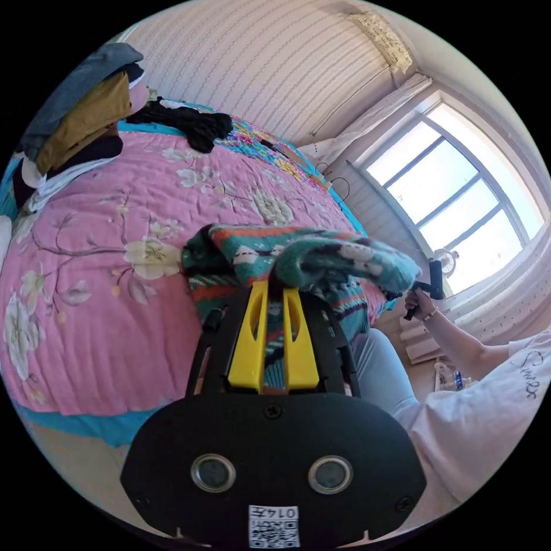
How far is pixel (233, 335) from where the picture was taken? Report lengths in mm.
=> 77
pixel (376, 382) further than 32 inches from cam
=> no
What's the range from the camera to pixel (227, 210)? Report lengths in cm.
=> 40.0
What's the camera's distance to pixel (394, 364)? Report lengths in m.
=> 0.397
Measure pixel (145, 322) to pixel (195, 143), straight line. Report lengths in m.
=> 0.633
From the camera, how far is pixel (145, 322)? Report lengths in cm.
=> 17.6
